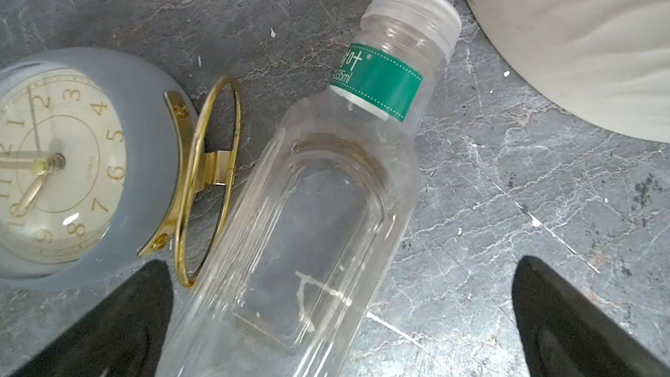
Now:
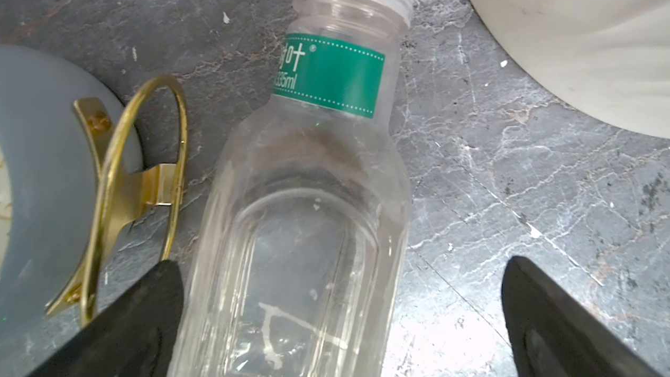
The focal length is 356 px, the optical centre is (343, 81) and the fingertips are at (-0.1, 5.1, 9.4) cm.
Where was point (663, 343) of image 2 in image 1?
[657, 329]
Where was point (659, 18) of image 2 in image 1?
[627, 26]
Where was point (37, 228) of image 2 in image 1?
[139, 185]
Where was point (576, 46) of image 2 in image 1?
[562, 54]
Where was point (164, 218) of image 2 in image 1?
[219, 196]
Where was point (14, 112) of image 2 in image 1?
[128, 98]
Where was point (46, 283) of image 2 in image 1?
[138, 234]
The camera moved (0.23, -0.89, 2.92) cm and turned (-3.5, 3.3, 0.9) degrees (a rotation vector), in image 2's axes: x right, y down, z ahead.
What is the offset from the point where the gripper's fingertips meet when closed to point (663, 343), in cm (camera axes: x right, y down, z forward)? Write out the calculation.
Match in image 1: (657, 329)
Lens distortion: small
Without the rotation = (657, 329) rotated by (3.5, -3.3, -0.9) degrees = (615, 283)
Disparity in y = 283 − 343 = -60 px
Pixels from centre = 283 − 81 = 202 px
Depth = (focal length × move down − pixels from centre × move ahead) ÷ disparity = (356 × (-0.89) − 202 × 2.92) ÷ (-60) = (-316.84 − 589.84) ÷ (-60) = -906.68 ÷ (-60) = 15.1 cm
Right of the camera ≈ 13.6 cm
Down from the camera ≈ 10.4 cm
From the fingertips = (right, down, depth) − fingertips = (13.6, 10.4, 15.1) − (-0.1, 5.1, 9.4) = (13.7, 5.3, 5.7) cm
Between the fingers? no
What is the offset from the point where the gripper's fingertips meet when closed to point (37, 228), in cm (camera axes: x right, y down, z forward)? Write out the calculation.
Match in image 1: (139, 185)
Lens distortion: small
Without the rotation = (139, 185) rotated by (3.5, -3.3, -0.9) degrees = (116, 168)
Disparity in x = 116 − 37 = 79 px
Pixels from centre = 116 − 343 = -227 px
Depth = (focal length × move right − pixels from centre × move ahead) ÷ disparity = (356 × 0.23 − (-227) × 2.92) ÷ 79 = (81.88 − (-662.84)) ÷ 79 = 744.72 ÷ 79 = 9.4 cm
Right of the camera ≈ -8.2 cm
Down from the camera ≈ 3.7 cm
From the fingertips = (right, down, depth) − fingertips = (-8.2, 3.7, 9.4) − (-0.1, 5.1, 9.4) = (-8.1, -1.4, 0.0) cm
Between the fingers? no
